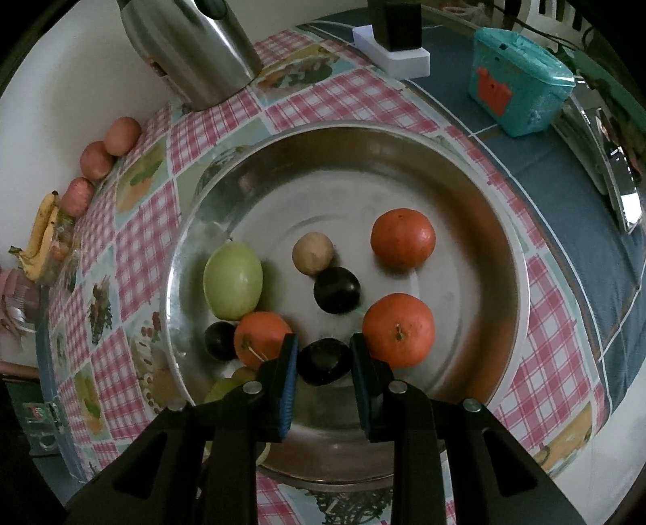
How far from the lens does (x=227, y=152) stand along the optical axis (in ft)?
0.695

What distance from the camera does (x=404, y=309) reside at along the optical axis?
11.4 centimetres

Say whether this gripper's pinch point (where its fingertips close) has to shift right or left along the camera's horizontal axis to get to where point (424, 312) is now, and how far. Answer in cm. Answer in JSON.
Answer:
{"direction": "right", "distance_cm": 4.9}

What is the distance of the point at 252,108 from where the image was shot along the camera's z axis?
0.219 metres

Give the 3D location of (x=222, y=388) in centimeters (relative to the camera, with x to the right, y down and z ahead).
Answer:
(-5.6, 6.2, 12.2)

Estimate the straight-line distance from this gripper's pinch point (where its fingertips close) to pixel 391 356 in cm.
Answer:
3.6

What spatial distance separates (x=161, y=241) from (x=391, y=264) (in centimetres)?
21.7

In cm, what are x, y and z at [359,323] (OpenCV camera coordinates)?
(2.3, 2.8, 15.0)

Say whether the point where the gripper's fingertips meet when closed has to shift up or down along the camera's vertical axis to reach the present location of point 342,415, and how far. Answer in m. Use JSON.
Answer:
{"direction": "down", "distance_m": 0.051}

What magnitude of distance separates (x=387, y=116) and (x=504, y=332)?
189 mm

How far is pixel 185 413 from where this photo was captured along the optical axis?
0.064m

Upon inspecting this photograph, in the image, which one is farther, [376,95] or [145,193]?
[145,193]

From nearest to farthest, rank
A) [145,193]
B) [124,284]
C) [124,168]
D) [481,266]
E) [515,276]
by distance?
[515,276], [481,266], [124,284], [145,193], [124,168]

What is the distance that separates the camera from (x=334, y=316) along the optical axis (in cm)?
15.5

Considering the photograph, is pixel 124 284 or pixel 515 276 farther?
pixel 124 284

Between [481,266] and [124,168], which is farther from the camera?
[124,168]

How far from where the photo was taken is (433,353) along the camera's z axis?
0.436ft

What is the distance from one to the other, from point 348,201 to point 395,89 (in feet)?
0.463

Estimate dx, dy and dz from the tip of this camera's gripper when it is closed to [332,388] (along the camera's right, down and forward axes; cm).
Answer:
(0.6, 3.4, 1.6)

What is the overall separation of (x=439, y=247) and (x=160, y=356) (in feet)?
0.805

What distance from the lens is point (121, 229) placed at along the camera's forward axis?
0.240 meters

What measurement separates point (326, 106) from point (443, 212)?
15.1 cm

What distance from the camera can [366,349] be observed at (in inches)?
4.09

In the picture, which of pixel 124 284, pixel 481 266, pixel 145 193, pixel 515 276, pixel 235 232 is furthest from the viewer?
pixel 145 193

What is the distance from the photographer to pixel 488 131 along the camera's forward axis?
153 mm

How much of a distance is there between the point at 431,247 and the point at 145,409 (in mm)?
289

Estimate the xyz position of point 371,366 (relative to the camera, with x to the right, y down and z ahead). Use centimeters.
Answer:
(1.9, 3.5, 9.2)
